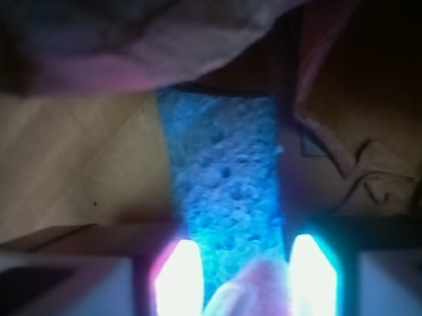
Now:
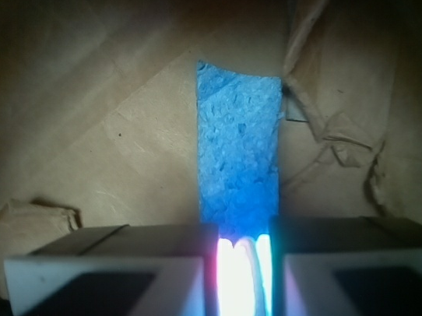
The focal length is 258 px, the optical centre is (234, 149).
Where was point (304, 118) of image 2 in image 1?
[326, 153]
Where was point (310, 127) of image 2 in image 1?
[334, 162]
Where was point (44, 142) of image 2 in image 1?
[8, 223]
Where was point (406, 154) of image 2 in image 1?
out of view
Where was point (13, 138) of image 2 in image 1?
out of view
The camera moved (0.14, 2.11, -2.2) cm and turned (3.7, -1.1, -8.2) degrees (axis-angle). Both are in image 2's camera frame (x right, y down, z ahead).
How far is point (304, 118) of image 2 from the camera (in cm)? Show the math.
In image 1: (326, 153)
Lens distortion: small
Without the rotation = (326, 153) rotated by (-3.7, 1.1, 8.2) degrees = (329, 183)
Disparity in y = 183 - 118 = 65 px
Pixels from centre = 183 - 149 = 34 px
Depth = (focal length × move down - pixels from centre × move ahead) / disparity = (258 × 2.11 - 34 × (-2.2)) / 65 = (544.38 - (-74.8)) / 65 = 619.18 / 65 = 9.5 cm
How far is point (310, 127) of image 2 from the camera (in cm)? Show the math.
In image 1: (334, 162)
Lens distortion: small
Without the rotation = (334, 162) rotated by (-3.7, 1.1, 8.2) degrees = (336, 194)
Disparity in y = 194 - 127 = 67 px
Pixels from centre = 194 - 149 = 45 px
Depth = (focal length × move down - pixels from centre × move ahead) / disparity = (258 × 2.11 - 45 × (-2.2)) / 67 = (544.38 - (-99)) / 67 = 643.38 / 67 = 9.6 cm
